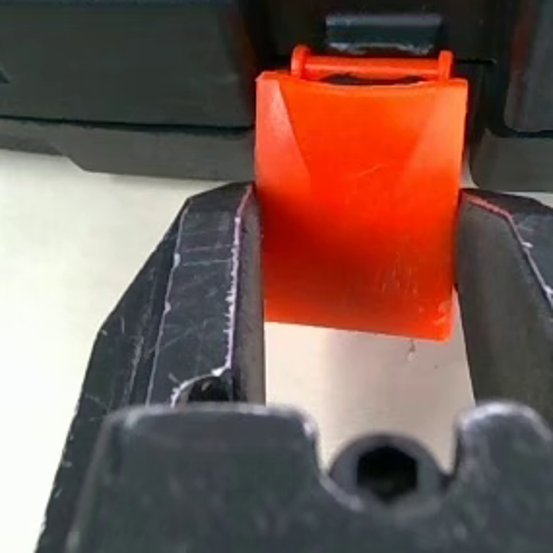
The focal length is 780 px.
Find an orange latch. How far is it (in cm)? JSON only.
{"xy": [359, 193], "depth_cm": 10.0}
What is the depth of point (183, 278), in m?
0.075
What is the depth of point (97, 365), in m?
0.066
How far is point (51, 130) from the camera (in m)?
0.132
